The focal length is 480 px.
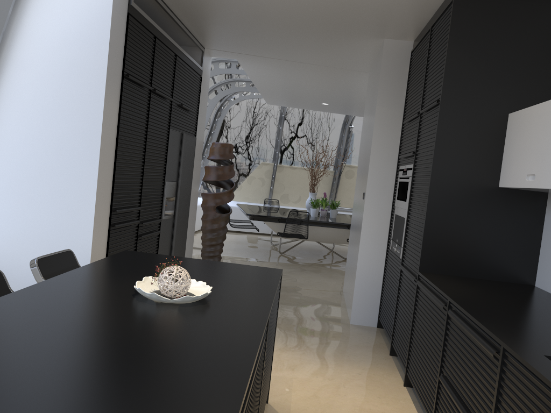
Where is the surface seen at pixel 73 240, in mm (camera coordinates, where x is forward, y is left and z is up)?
(3530, 1495, -249)

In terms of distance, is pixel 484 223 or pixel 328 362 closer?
pixel 484 223

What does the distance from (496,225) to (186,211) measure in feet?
12.0

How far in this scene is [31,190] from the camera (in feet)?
11.6

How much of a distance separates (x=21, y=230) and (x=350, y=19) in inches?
128

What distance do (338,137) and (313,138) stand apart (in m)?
0.61

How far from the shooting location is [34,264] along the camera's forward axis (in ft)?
8.26

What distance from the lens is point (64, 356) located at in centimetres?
134

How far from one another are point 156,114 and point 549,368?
3821mm

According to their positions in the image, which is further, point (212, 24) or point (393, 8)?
point (212, 24)

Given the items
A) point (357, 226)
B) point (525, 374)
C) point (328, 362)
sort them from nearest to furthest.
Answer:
point (525, 374)
point (328, 362)
point (357, 226)

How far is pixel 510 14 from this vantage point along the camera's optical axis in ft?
10.8

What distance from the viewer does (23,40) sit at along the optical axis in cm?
349

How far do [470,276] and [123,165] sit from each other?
2.80 metres

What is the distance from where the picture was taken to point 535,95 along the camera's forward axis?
3312mm

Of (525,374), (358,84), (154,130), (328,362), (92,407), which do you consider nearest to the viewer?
(92,407)

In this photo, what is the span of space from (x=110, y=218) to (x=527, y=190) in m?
3.10

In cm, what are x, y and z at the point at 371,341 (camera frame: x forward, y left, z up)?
(442, -89, -125)

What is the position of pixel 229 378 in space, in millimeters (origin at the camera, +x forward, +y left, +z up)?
(1308, 126, -473)

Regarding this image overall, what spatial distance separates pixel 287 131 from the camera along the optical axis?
37.3 feet

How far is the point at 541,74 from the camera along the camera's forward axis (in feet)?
10.8

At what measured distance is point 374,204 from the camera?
483 cm

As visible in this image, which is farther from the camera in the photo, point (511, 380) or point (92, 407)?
point (511, 380)
